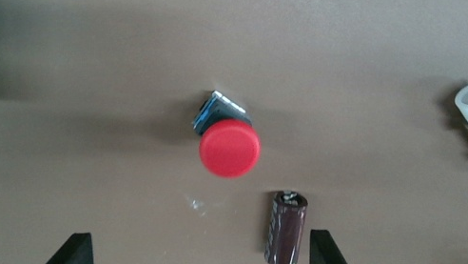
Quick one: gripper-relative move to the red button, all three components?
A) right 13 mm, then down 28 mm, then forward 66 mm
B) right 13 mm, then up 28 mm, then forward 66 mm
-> B)
